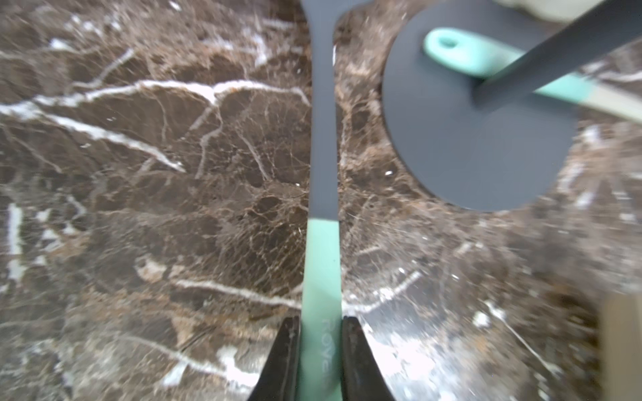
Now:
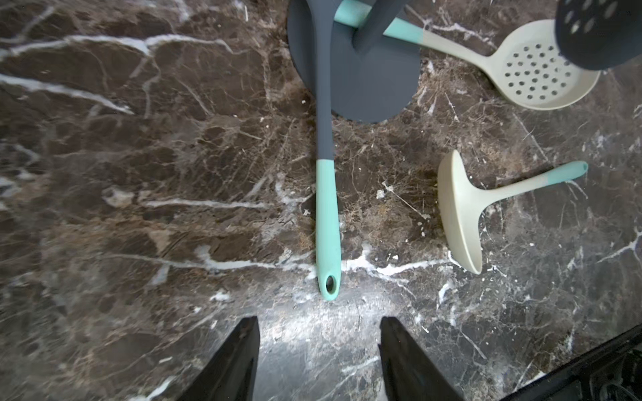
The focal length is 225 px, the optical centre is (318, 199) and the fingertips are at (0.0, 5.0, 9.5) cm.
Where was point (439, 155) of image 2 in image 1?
[588, 272]
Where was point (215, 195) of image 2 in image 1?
[255, 284]
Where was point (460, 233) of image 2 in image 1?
out of view
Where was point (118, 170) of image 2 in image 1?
[155, 237]
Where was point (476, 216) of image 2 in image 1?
out of view
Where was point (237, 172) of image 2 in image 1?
[287, 258]
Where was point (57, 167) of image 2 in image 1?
[99, 225]
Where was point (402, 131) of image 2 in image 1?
[529, 228]
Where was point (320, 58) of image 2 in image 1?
[423, 119]
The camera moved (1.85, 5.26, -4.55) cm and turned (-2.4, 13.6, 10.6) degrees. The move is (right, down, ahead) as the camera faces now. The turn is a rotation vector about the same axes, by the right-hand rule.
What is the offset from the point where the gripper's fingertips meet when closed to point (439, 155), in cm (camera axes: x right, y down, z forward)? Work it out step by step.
In image 1: (588, 272)
Lens distortion: small, but non-square pixels can throw off triangulation
Estimated depth ≈ 23.8 cm
Right of the camera ≈ 12.9 cm
Down from the camera ≈ -4.4 cm
Offset = (right, down, depth) - fingertips = (12.9, -4.4, 23.8) - (0.0, 5.0, 9.5) = (12.9, -9.4, 14.3) cm
If I closed now, would that point be between the fingertips? no
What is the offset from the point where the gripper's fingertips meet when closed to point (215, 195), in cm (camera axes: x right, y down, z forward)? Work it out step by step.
In image 1: (255, 284)
Lens distortion: small
With the camera's turn undone = (255, 284) rotated by (2.4, -13.6, -10.6) degrees = (212, 297)
Parallax in y = 297 - 195 = 102 px
Pixels from centre = 297 - 199 = 98 px
Depth = (focal length * move down - pixels from centre * move ahead) / parallax = (225 * 5.26 - 98 * (-4.55)) / 102 = (1183.5 - (-445.9)) / 102 = 1629.4 / 102 = 16.0 cm
Right of the camera = (x - centre x) * depth / focal length = (215 - 318) * 16.0 / 225 = -7.3 cm
Down from the camera = (y - centre y) * depth / focal length = (195 - 199) * 16.0 / 225 = -0.3 cm
Offset = (right, down, depth) - fingertips = (-7.3, -0.3, 16.0) - (0.0, 5.0, 9.5) = (-7.3, -5.3, 6.5) cm
If I closed now, would that point be between the fingertips? no
